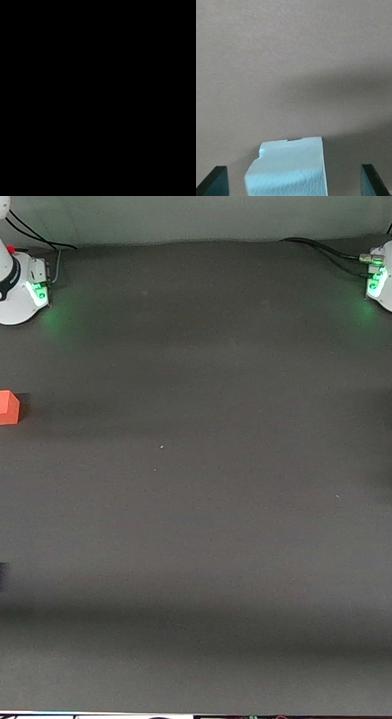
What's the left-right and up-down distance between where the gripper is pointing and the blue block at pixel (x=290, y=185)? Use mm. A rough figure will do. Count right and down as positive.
-3, 1
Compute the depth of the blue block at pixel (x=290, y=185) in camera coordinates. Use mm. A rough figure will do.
157
